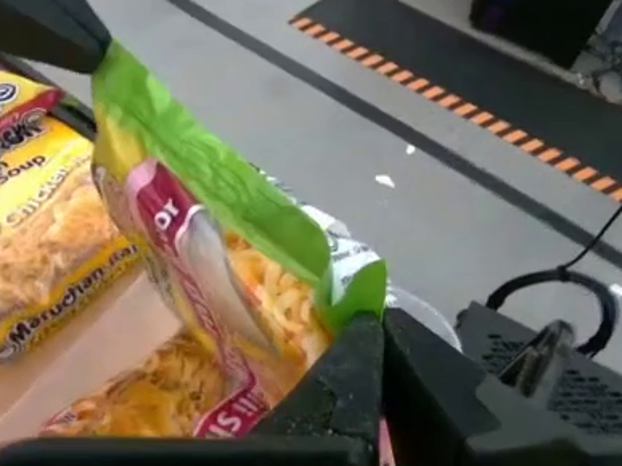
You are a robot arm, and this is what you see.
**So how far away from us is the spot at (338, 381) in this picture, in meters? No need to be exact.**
0.07 meters

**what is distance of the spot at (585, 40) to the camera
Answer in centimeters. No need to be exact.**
194 centimeters

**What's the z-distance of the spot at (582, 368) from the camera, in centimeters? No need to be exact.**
60 centimeters

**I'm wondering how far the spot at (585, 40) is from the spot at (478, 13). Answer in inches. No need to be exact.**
17 inches

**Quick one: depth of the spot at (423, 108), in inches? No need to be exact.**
70 inches

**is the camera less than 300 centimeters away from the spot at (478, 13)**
Yes

